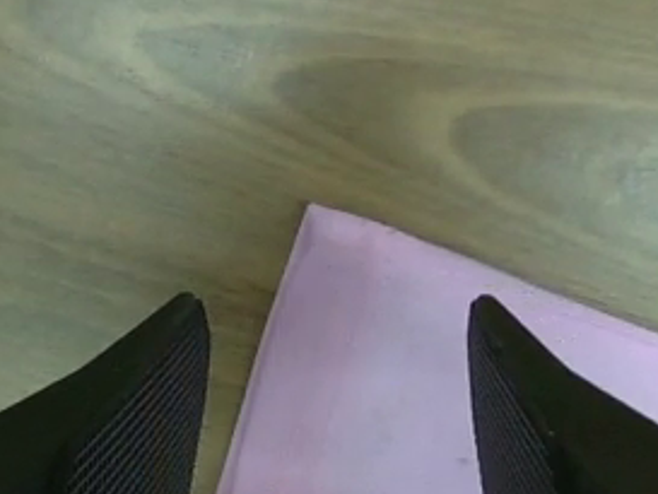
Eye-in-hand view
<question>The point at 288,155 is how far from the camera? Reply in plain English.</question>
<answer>About 184 mm.</answer>
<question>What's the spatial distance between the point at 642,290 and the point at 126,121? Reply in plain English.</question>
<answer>Roughly 108 mm in a straight line.</answer>
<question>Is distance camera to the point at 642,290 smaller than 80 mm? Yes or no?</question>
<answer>No.</answer>
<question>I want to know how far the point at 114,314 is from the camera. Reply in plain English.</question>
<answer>Depth: 187 mm.</answer>
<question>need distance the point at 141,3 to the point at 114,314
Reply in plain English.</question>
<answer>Looks like 60 mm.</answer>
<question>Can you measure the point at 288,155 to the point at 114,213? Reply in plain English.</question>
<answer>Around 35 mm.</answer>
